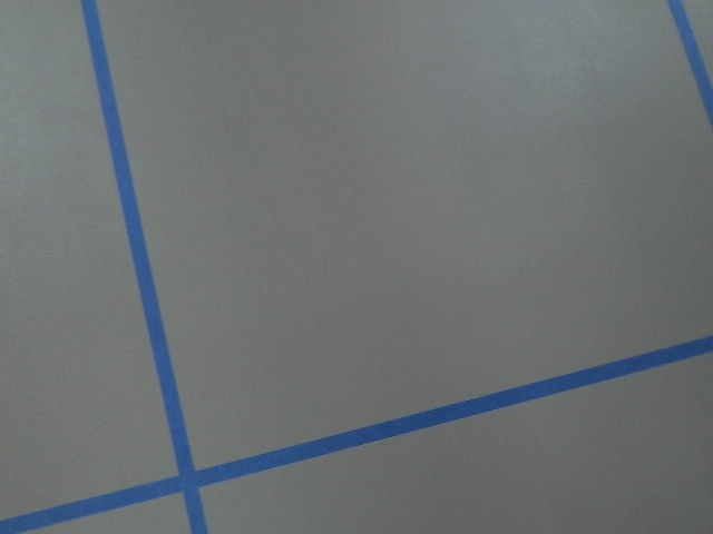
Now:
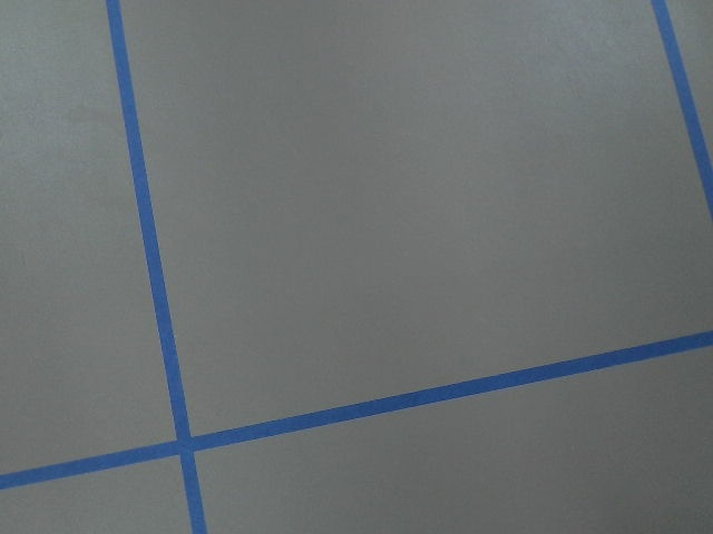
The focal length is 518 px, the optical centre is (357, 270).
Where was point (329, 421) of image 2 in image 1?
[349, 443]
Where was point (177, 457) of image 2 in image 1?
[180, 495]
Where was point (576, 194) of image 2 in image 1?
[599, 185]
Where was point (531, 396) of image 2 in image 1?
[566, 403]
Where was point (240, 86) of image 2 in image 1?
[233, 79]
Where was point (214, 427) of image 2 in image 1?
[220, 458]
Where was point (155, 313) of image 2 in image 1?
[148, 333]
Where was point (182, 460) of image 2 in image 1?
[186, 497]
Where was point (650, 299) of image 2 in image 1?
[681, 294]
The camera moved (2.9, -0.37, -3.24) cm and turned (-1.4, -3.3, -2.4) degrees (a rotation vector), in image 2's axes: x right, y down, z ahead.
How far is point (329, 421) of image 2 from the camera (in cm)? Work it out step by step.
Match in image 1: (349, 443)
Lens distortion: small
Corrected for the turn = (349, 443) rotated by (1.4, 3.3, 2.4) degrees = (372, 429)
Disparity in x = 372 − 329 = 43 px
Pixels from centre = 372 − 357 = 15 px
Depth = (focal length × move right − pixels from centre × move ahead) ÷ disparity = (518 × 2.9 − 15 × (-3.24)) ÷ 43 = (1502.2 − (-48.6)) ÷ 43 = 1550.8 ÷ 43 = 36.1 cm
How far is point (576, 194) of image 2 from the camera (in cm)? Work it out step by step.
Match in image 1: (599, 185)
Lens distortion: small
Corrected for the turn = (599, 185) rotated by (1.4, 3.3, 2.4) degrees = (641, 180)
Disparity in x = 641 − 576 = 65 px
Pixels from centre = 641 − 357 = 284 px
Depth = (focal length × move right − pixels from centre × move ahead) ÷ disparity = (518 × 2.9 − 284 × (-3.24)) ÷ 65 = (1502.2 − (-920.16)) ÷ 65 = 2422.36 ÷ 65 = 37.3 cm
